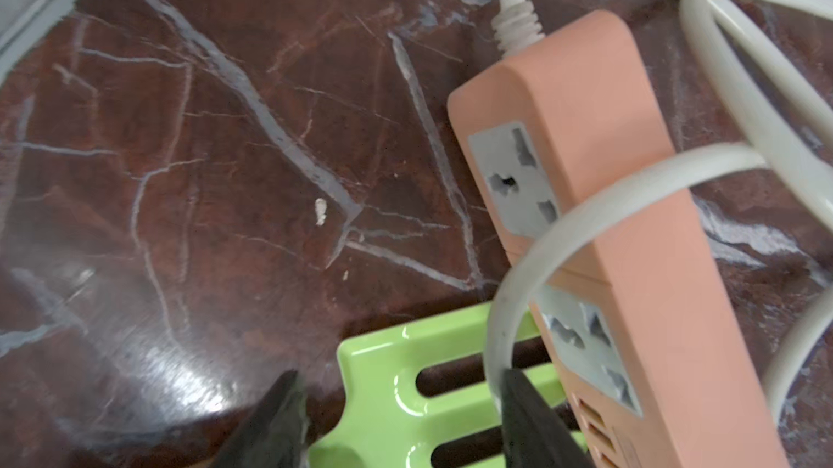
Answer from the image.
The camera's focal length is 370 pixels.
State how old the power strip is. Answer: The photo can't show how old the power strip is.
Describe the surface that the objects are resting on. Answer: They rest on a glossy, dark reddish-brown surface with pale, marble-like veins.
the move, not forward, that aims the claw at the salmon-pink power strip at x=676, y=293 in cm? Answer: 6.9 cm to the right and 2.3 cm up
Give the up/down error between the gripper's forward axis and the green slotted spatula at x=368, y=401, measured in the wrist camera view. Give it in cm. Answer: 3.4 cm down
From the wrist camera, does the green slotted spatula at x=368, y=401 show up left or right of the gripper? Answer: Left
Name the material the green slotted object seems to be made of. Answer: Smooth, shiny plastic
